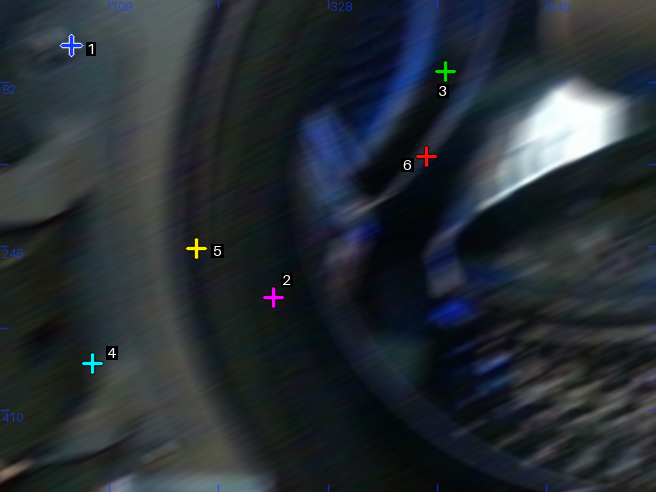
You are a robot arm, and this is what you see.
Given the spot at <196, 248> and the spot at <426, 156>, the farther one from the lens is the spot at <426, 156>.
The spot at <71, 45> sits twenty-seven centimetres from the camera.
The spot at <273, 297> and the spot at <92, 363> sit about six centimetres from each other.
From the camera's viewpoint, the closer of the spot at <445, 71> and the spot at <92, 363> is the spot at <92, 363>.
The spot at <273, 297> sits thirty-one centimetres from the camera.
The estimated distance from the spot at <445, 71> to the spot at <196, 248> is forty-six centimetres.
